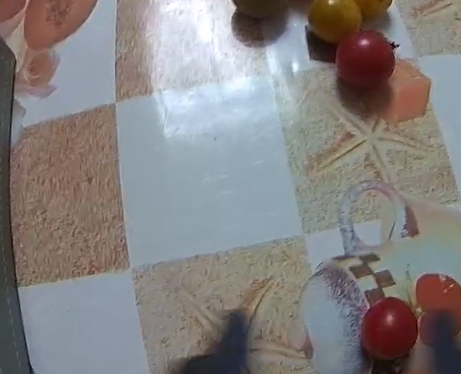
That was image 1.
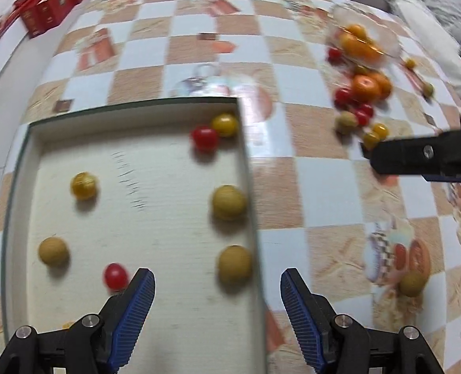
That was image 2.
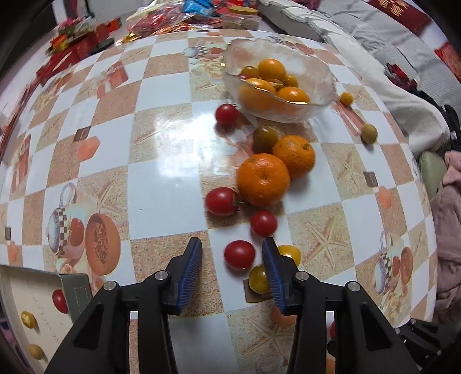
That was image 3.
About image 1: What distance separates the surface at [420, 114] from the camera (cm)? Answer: Approx. 16.4 cm
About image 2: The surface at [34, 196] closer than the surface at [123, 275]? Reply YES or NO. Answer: NO
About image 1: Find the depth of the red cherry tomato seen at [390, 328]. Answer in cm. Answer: Approx. 12.8 cm
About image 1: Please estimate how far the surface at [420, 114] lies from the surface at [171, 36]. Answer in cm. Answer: Approx. 11.0 cm
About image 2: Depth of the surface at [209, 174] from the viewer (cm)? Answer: Approx. 20.5 cm
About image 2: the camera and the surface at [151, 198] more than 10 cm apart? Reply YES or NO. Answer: YES
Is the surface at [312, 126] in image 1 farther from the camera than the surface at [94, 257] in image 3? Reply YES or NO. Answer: YES
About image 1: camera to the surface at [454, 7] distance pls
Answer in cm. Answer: Approx. 17.9 cm
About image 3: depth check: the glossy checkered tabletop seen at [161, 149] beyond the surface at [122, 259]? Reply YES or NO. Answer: YES
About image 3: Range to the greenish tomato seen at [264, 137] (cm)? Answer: Approx. 14.1 cm
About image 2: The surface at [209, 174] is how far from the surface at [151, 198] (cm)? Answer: Approx. 5.2 cm
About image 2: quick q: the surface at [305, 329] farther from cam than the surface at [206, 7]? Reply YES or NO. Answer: NO
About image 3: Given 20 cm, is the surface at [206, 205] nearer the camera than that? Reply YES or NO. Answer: YES
